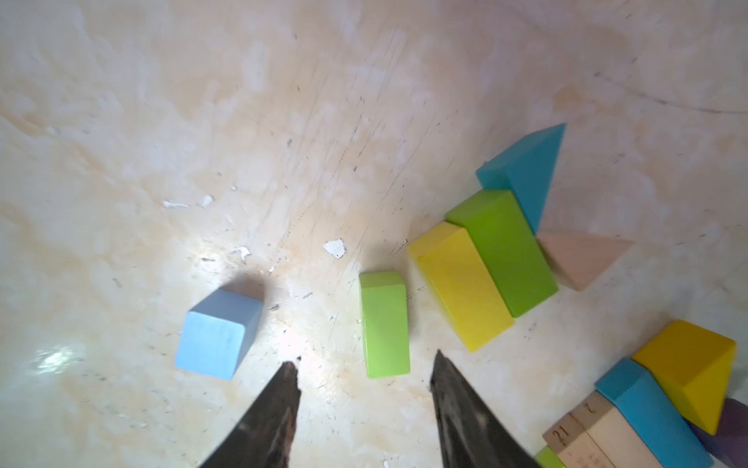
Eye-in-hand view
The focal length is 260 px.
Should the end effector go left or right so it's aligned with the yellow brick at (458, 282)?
Right for the yellow brick at (458, 282).
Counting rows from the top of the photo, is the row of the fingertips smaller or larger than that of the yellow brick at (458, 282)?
The row number is larger for the fingertips.
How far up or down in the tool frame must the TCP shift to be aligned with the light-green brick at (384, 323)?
The gripper should go 2 cm down.
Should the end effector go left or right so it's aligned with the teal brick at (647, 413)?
Right for the teal brick at (647, 413).
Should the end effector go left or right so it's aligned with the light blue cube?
Left for the light blue cube.
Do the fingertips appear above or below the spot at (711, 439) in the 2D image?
In the 2D image, the fingertips are above the spot at (711, 439).
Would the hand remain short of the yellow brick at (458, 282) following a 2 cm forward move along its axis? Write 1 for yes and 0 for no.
1
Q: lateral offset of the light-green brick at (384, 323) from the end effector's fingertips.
Should be 1 cm to the right.
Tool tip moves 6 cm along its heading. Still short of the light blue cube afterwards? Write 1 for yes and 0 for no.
0
